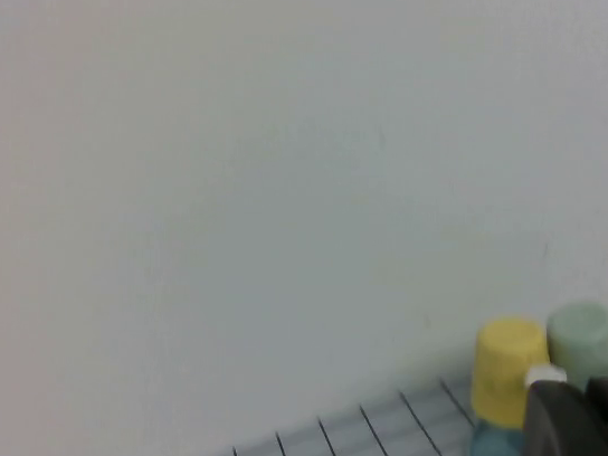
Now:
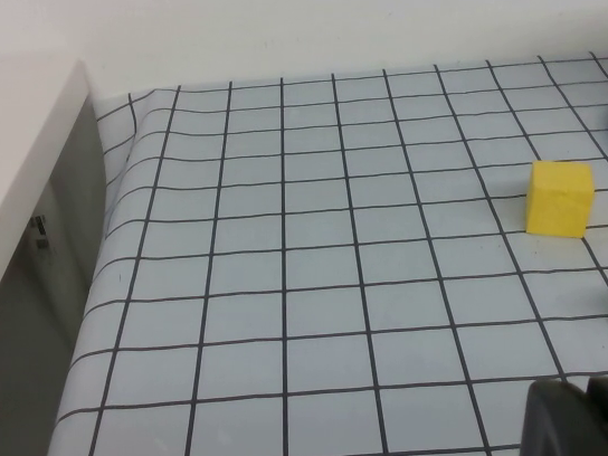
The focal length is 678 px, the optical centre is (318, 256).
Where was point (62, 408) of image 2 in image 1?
out of view
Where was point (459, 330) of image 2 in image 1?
out of view
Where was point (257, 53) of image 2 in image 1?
[164, 448]
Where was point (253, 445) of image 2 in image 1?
out of view
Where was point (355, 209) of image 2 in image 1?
out of view
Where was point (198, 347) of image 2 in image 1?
out of view
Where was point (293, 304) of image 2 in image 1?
out of view
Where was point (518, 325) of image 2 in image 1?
out of view
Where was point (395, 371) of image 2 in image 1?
out of view
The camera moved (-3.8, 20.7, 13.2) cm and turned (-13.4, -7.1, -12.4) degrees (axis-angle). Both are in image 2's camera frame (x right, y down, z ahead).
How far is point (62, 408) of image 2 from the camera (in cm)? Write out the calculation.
Match in image 1: out of view, so can't triangulate
Depth ≈ 39.1 cm
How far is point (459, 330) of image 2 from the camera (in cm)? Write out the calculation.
Match in image 1: out of view, so can't triangulate
Depth ≈ 41.6 cm
